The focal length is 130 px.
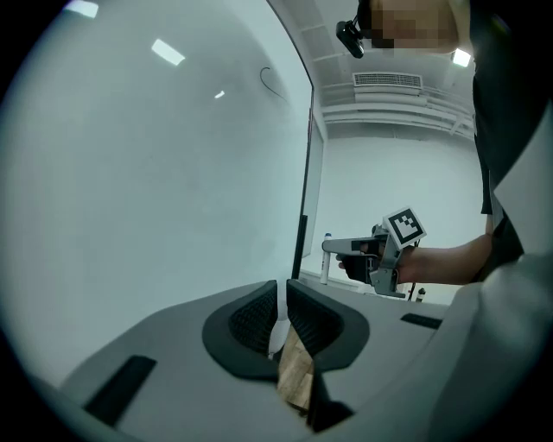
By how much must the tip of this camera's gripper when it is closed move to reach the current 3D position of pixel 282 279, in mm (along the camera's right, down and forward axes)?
(7, 114, 233)

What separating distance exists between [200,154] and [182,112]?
1.83 inches

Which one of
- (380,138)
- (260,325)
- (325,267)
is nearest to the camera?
(260,325)

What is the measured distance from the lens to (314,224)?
170.0cm

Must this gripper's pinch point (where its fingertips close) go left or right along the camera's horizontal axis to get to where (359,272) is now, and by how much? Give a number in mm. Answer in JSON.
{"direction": "right", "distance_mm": 162}

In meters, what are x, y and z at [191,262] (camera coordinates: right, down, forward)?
(-0.093, 0.046, 0.122)

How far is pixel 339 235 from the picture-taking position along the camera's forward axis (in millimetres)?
1615

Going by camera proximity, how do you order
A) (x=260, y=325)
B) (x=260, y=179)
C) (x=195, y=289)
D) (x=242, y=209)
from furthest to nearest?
(x=260, y=179)
(x=242, y=209)
(x=195, y=289)
(x=260, y=325)

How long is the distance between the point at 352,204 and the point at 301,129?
154.6cm

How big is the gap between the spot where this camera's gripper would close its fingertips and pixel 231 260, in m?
0.10

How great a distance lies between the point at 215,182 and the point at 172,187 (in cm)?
4.9

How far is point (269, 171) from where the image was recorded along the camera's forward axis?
230mm

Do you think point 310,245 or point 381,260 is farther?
point 310,245

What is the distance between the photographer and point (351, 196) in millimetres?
1603

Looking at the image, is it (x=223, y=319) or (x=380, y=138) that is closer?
(x=223, y=319)

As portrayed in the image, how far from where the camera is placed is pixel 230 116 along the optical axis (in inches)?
5.38

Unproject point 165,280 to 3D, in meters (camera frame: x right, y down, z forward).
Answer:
(-0.109, 0.060, 0.096)

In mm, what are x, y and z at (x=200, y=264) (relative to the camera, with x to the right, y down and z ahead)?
(-88, 52, 132)

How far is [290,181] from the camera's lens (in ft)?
1.03

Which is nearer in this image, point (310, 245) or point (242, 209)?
point (242, 209)

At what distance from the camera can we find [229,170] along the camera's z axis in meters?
0.15

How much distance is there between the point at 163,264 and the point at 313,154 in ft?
5.04

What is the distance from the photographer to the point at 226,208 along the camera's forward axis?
15.9 cm

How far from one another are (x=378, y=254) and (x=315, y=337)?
0.20 meters

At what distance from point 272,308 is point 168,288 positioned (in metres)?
0.10

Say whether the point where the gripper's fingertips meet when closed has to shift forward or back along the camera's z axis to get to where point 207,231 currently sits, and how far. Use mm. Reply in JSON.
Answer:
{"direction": "forward", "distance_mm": 28}

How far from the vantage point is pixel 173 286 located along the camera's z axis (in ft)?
0.34
